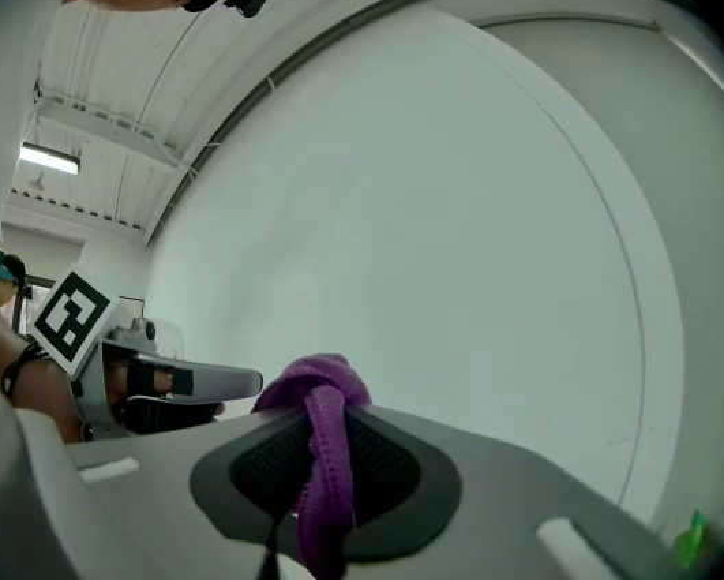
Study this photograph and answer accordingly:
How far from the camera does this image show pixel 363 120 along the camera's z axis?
1.599 ft

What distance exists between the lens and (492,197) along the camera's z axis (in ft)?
0.999

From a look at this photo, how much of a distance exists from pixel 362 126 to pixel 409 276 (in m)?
0.448

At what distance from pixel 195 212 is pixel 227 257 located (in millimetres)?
856

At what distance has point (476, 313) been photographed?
0.286 m

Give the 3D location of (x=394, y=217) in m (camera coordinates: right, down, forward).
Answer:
(0.063, -0.136, 0.380)

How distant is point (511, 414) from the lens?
0.229 m

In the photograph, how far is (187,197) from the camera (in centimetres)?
143.7

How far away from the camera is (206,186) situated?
1125 millimetres

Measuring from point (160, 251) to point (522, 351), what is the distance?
2994mm

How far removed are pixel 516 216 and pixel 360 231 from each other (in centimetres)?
27.6

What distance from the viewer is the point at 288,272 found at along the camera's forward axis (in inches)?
19.26

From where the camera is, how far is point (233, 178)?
85.6cm

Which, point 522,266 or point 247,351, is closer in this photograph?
point 522,266

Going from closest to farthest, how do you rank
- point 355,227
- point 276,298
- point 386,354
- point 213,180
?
1. point 386,354
2. point 355,227
3. point 276,298
4. point 213,180

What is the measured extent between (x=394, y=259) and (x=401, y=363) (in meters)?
0.176

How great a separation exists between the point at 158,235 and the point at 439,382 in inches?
145.68

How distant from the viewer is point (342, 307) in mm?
391

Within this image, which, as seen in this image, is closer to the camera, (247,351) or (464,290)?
(464,290)

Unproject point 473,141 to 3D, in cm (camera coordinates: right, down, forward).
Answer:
(22.1, -28.8, 33.5)

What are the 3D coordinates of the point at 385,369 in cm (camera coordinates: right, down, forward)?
(4.0, 13.1, 32.8)

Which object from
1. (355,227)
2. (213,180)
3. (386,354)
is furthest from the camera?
(213,180)

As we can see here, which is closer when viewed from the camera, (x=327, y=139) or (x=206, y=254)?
(x=327, y=139)
